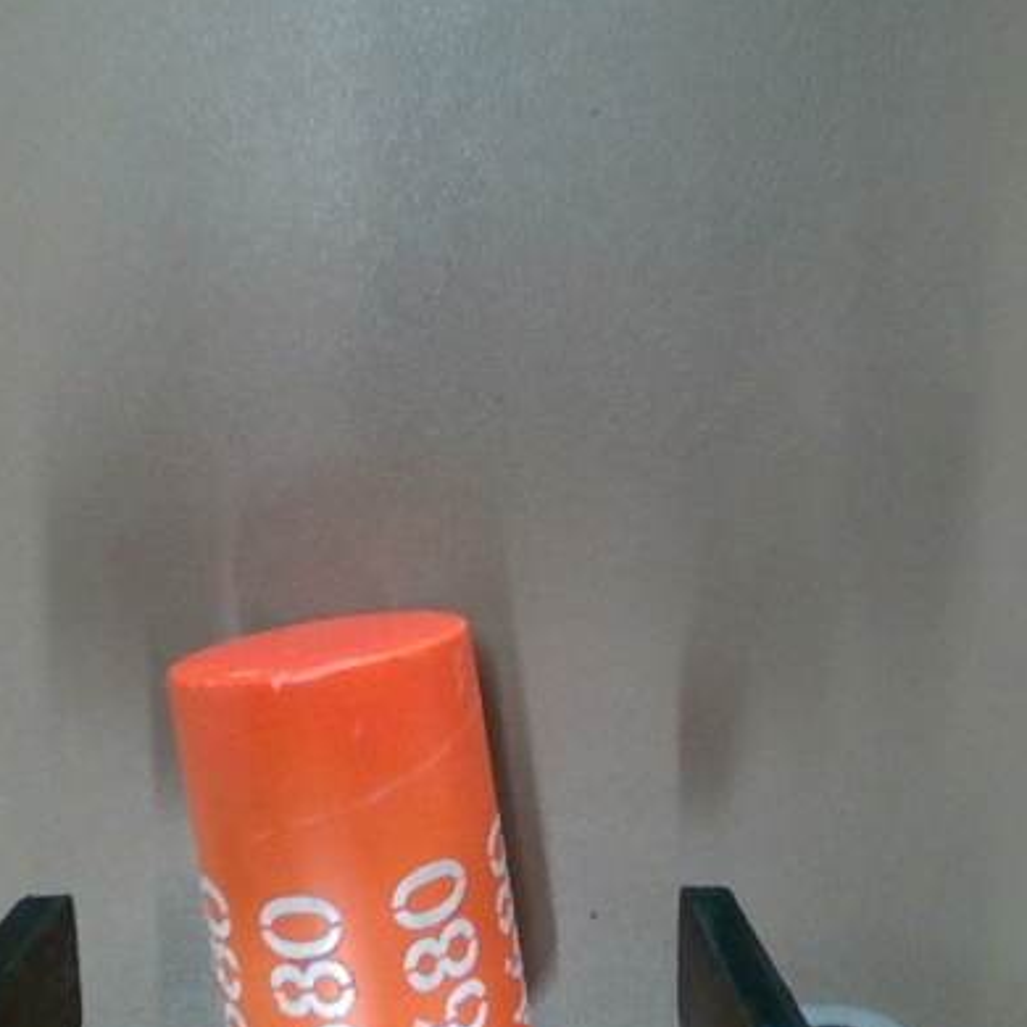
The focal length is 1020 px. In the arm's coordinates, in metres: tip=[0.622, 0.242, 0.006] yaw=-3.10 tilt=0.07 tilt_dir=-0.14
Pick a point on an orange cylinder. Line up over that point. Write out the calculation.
Orange cylinder: at (348, 888)
Spot straight below the gripper: (384, 916)
Error right in the picture ≈ -0.001 m
Error up in the picture ≈ 0.015 m
Picture right, in the arm's axes = (cos(yaw), sin(yaw)) = (cos(-3.10), sin(-3.10)) = (-0.999, -0.042)
Picture up, in the arm's axes = (-sin(yaw), cos(yaw)) = (0.042, -0.999)
Move = error right * picture right + error up * picture up = -0.001 * (-0.999, -0.042) + 0.015 * (0.042, -0.999) = (0.002, -0.015) m
Target = tip + move = (0.622, 0.242) + (0.002, -0.015) = (0.624, 0.227) m
Length of the move = sqrt(0.002^2 + (-0.015)^2) = 0.015 m
Lined up before moving (within 0.02 m)? 0.015 < 0.02, so yes
